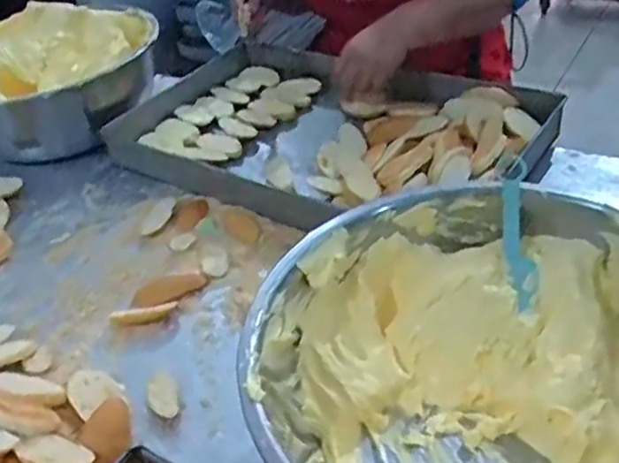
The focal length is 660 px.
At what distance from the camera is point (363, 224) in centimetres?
63.6

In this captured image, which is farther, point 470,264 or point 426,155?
point 426,155

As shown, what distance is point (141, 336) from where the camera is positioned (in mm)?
737

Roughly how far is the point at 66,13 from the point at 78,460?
2.779ft

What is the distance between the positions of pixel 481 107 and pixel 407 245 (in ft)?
1.221

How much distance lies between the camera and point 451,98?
0.993 metres

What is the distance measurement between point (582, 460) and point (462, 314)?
0.158 m

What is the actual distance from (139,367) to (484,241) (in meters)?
0.381

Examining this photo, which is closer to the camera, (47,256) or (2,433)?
(2,433)

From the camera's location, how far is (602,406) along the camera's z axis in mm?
546

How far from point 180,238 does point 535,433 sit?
48.5 cm

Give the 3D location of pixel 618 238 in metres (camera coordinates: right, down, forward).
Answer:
(0.281, 0.006, 0.596)

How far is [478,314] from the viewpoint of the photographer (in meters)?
0.614

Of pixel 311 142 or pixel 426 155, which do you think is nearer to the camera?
pixel 426 155

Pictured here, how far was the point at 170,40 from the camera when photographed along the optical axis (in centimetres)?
235.1

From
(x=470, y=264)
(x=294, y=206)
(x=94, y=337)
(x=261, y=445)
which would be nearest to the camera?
(x=261, y=445)

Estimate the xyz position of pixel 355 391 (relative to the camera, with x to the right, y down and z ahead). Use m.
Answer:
(0.041, 0.145, 0.593)

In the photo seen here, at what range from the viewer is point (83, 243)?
878 millimetres

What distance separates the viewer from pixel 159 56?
7.718ft

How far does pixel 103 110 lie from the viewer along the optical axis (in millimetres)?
1088

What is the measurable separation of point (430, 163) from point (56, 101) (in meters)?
0.631

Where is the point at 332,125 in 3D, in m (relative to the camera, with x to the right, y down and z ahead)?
(0.036, -0.168, 1.044)

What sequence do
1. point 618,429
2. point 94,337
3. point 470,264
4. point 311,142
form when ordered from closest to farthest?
point 618,429, point 470,264, point 94,337, point 311,142
